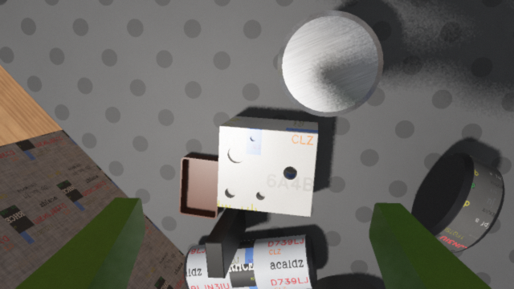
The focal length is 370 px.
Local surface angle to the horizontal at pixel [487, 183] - 46 deg
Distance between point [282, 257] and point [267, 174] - 0.092 metres
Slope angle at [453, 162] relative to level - 90 deg
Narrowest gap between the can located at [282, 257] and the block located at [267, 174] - 0.038 metres
